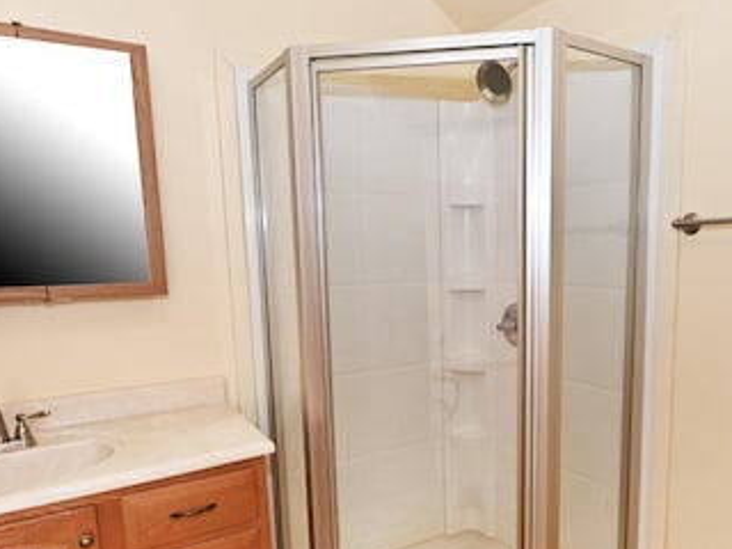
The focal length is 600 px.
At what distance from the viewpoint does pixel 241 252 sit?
2032mm

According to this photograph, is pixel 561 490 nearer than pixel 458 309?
Yes

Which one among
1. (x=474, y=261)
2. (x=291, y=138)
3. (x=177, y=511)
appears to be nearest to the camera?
(x=177, y=511)

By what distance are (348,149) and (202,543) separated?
1.21 meters

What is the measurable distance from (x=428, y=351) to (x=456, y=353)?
11cm

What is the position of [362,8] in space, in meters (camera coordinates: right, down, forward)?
(0.02, -0.92, 2.21)

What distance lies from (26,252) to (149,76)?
0.60 metres

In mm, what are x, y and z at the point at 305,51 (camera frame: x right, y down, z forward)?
(-139, -579, 1693)

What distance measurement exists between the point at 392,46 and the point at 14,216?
1.08 m

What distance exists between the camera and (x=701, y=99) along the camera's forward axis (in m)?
1.50

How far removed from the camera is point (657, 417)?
5.25ft

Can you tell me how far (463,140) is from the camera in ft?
7.10

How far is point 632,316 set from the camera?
1.65m

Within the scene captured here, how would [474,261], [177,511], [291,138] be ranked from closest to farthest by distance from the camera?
[177,511] → [291,138] → [474,261]

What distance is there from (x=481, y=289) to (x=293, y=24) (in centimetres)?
109

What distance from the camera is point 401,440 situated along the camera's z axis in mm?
2255

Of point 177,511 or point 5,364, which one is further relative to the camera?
point 5,364

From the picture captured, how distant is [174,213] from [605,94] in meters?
1.31

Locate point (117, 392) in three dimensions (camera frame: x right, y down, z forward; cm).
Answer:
(-71, 36, 188)

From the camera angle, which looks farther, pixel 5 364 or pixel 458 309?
pixel 458 309

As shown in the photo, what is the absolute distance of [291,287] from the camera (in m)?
1.84

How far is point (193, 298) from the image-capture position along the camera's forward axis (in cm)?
199

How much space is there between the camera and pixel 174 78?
1952mm
